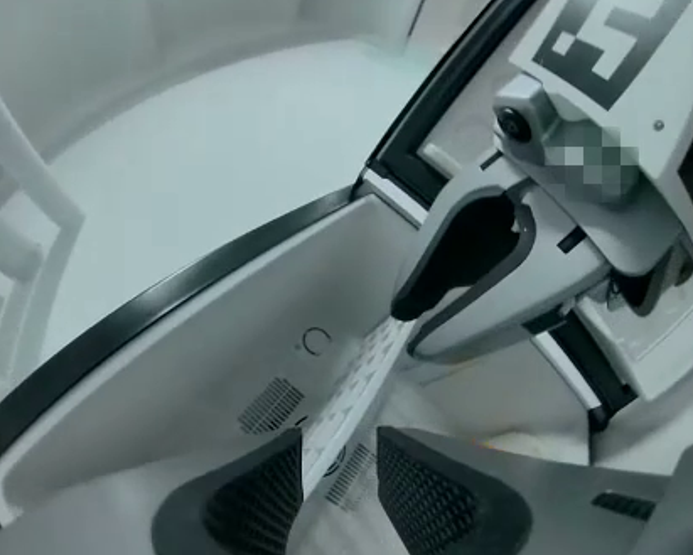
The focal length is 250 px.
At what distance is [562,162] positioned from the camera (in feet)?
0.285

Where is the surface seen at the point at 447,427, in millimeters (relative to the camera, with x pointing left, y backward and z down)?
(-191, -409, 277)

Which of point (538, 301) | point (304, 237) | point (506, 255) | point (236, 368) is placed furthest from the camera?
point (236, 368)

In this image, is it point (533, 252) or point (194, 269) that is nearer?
point (533, 252)

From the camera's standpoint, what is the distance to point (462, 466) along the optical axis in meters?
0.056

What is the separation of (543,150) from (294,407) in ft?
1.236

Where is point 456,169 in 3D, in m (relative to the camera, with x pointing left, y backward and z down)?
(-0.111, -0.242, -0.112)

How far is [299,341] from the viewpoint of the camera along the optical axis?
39.3 cm

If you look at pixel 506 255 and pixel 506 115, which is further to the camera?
pixel 506 255

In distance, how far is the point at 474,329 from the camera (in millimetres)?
106

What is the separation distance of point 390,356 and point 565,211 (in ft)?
0.525

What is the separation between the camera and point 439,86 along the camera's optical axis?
0.213m

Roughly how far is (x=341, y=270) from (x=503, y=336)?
27.4cm

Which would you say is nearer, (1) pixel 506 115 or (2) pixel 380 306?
(1) pixel 506 115

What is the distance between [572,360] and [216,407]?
46.4cm

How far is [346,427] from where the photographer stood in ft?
0.500

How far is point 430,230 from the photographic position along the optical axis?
0.149 m

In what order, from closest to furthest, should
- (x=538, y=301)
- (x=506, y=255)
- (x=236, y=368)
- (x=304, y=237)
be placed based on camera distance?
(x=538, y=301) < (x=506, y=255) < (x=304, y=237) < (x=236, y=368)

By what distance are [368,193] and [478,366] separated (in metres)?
0.281

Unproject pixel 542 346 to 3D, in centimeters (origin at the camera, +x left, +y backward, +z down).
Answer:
(-24.4, -26.5, 8.1)

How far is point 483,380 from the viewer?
13.17 inches

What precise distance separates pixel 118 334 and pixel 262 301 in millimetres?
125

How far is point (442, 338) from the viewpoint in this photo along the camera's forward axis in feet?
0.389
